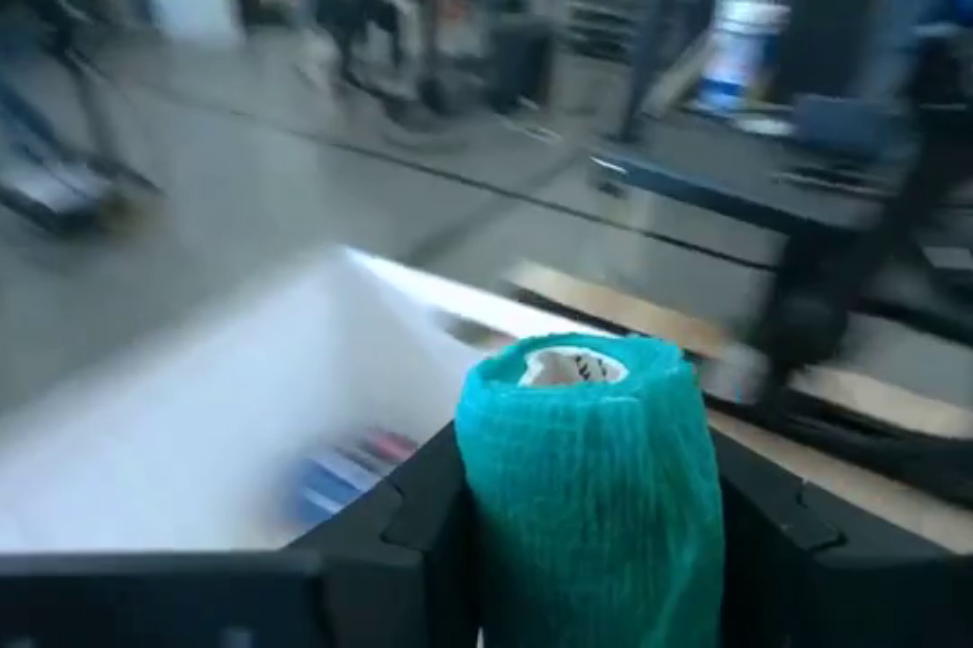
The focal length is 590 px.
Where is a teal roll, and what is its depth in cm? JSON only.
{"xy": [581, 416], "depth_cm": 6.5}
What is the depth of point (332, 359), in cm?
49.6
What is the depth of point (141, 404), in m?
0.363
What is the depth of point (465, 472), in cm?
7.7
